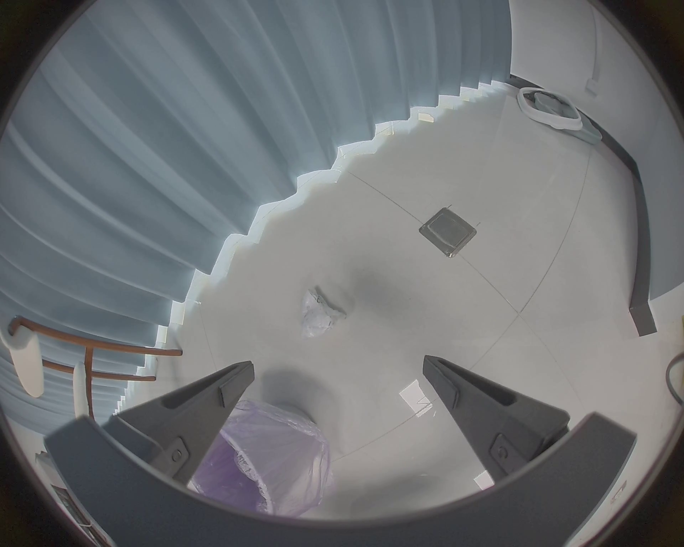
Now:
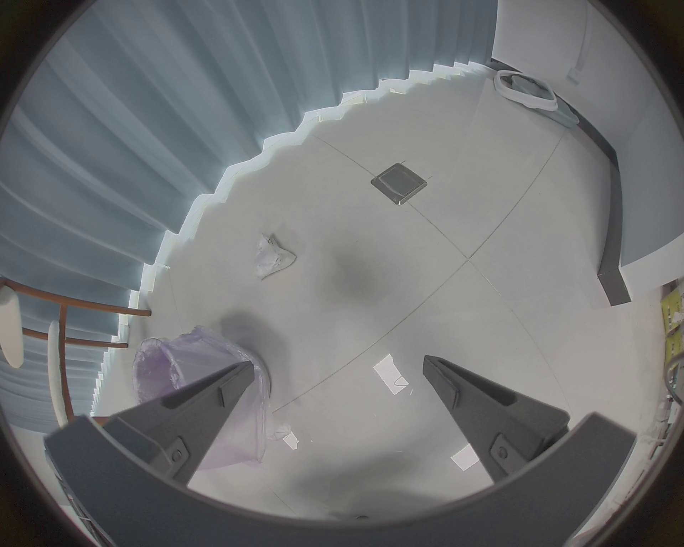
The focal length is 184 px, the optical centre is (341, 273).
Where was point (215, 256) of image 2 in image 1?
[253, 304]
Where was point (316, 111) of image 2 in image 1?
[350, 145]
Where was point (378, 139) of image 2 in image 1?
[420, 179]
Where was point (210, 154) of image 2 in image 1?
[241, 193]
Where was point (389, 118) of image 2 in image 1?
[427, 153]
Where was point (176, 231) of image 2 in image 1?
[208, 271]
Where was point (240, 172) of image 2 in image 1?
[273, 211]
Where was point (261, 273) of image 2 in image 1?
[311, 335]
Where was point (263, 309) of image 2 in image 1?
[311, 367]
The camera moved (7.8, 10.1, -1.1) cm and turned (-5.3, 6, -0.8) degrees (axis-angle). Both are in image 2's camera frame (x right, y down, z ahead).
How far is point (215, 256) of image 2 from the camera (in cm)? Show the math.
Match in image 1: (253, 304)
Lens distortion: too large to triangulate
Estimated depth ~ 53.8 cm
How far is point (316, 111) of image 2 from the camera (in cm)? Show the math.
Match in image 1: (350, 145)
Lens distortion: too large to triangulate
Estimated depth ~ 61.8 cm
